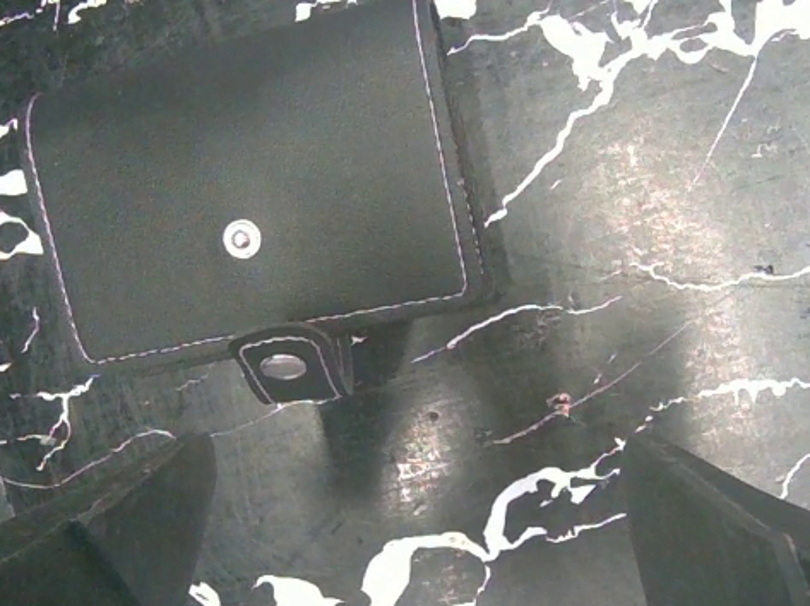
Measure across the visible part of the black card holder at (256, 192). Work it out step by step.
Actual span: about 10.3 cm
Edge pixels: (49, 255), (459, 150)
Span in the image = sqrt((459 - 49)^2 + (255 - 150)^2) = 423 px
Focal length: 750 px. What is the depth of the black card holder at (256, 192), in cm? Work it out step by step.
Depth = focal length * actual span / span in the image = 750 * 10.3 / 423 = 18.3 cm
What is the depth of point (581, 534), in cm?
19.0
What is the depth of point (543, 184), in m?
0.18
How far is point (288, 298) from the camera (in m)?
0.17
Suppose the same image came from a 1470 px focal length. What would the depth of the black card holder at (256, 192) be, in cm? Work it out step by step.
Depth = focal length * actual span / span in the image = 1470 * 10.3 / 423 = 35.8 cm
